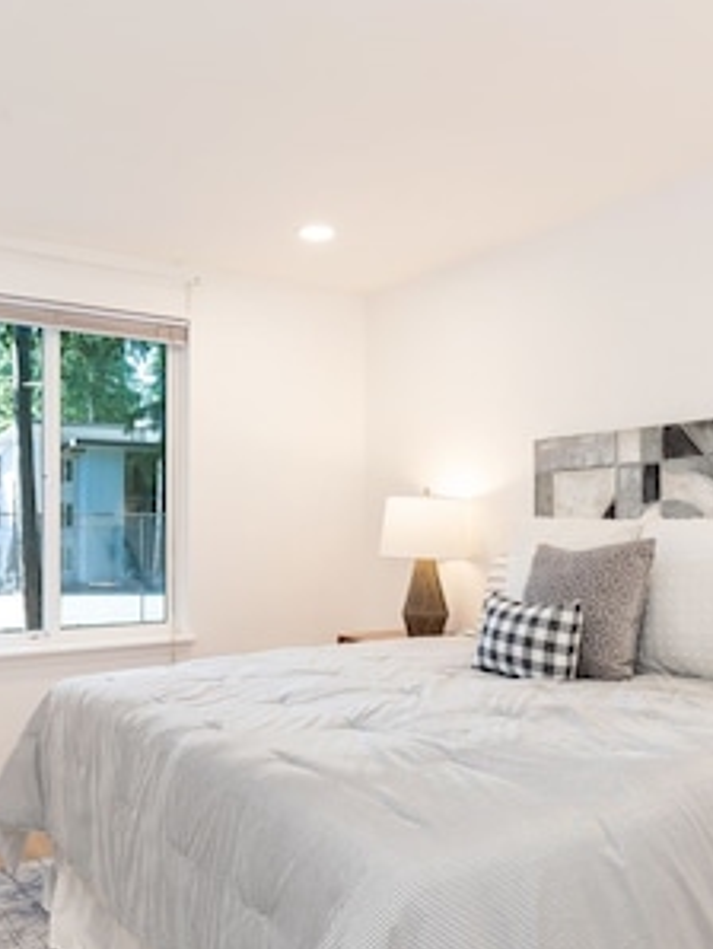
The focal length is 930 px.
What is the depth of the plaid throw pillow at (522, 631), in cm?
263.5
